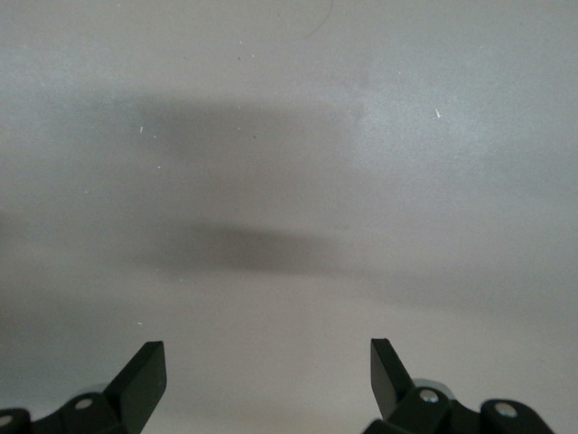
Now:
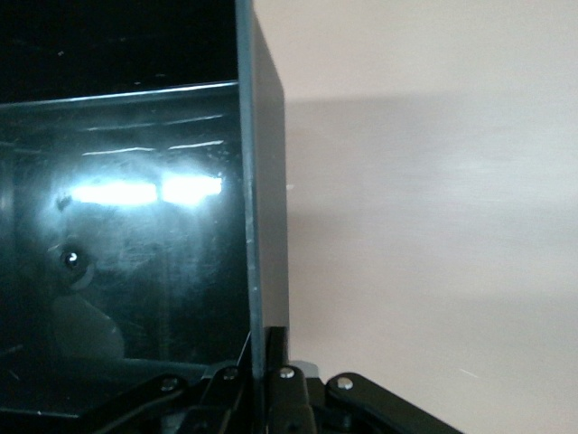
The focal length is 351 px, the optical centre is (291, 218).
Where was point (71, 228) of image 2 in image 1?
out of view
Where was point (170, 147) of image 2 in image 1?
out of view
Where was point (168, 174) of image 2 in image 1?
out of view
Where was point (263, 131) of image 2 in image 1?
out of view
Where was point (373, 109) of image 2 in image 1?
[36, 45]
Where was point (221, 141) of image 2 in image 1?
out of view
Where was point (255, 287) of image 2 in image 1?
moved
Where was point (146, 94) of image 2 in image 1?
out of view
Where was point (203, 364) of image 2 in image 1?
out of view
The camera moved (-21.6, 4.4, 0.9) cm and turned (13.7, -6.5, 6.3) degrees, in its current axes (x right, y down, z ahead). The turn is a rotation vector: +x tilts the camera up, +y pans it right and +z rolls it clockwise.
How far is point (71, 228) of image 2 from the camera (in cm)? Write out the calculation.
Same point in image 1: out of view, so can't triangulate
Estimated depth ≈ 23.8 cm
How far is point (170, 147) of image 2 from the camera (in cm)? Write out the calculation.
Same point in image 1: out of view, so can't triangulate
Estimated depth ≈ 22.2 cm
